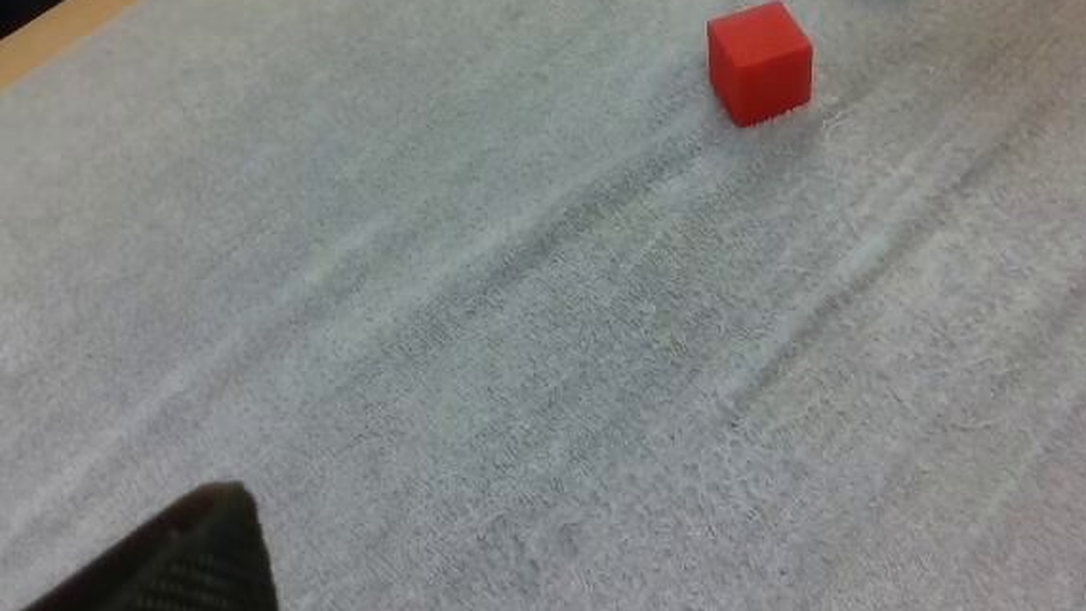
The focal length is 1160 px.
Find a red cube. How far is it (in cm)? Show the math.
Position in the image: (759, 54)
Edges: (743, 9), (778, 114)
Span in the image = √((778 - 743)² + (114 - 9)²) = 111 px
True span ≈ 5.3 cm
Depth = focal length · true span / span in the image = 1160 · 5.3 / 111 = 55.4 cm
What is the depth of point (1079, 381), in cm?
46.7
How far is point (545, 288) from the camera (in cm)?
51.9
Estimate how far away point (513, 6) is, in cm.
64.1
